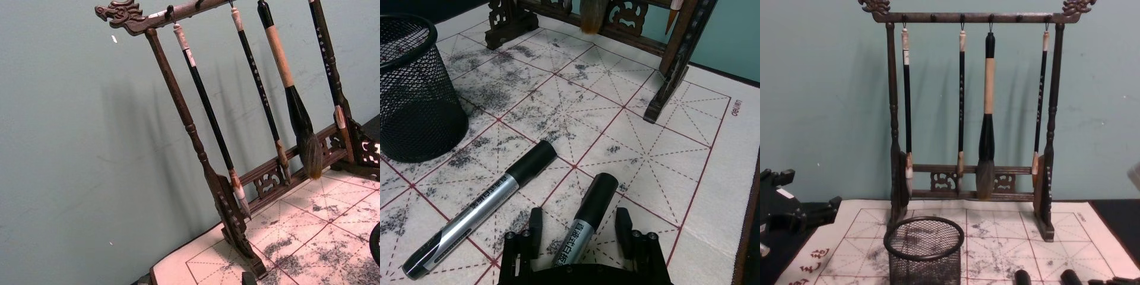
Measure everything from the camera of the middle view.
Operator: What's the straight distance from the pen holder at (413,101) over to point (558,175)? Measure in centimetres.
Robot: 12.9cm
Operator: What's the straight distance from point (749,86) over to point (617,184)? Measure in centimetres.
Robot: 24.9cm
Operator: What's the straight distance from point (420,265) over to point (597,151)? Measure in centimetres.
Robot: 16.3cm
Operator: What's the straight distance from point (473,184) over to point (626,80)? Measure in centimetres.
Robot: 22.1cm
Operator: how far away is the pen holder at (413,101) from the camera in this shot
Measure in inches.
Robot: 6.9in
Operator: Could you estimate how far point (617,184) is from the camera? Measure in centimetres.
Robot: 19.3cm
